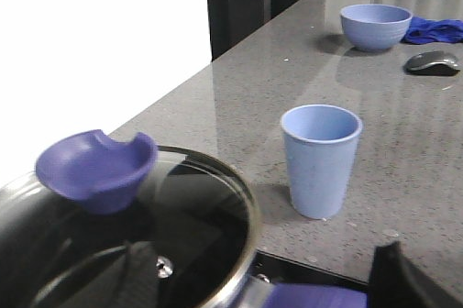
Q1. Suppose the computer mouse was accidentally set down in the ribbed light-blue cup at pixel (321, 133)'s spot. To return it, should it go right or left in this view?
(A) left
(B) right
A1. B

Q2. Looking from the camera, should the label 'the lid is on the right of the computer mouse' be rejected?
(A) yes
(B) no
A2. A

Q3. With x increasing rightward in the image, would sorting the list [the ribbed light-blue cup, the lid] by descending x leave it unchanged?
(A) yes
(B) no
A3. A

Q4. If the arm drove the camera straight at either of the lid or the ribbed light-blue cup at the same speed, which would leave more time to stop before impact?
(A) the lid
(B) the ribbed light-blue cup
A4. B

